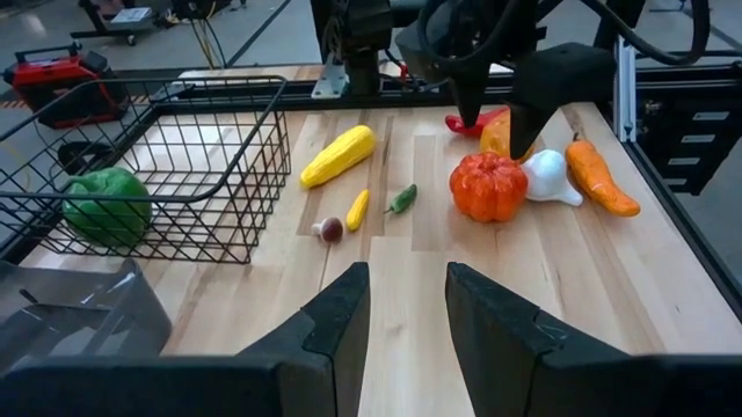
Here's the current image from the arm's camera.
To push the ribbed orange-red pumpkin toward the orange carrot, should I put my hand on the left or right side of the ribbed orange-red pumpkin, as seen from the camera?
Left
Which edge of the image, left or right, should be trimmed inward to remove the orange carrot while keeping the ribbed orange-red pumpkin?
Right
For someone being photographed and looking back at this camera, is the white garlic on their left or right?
Left
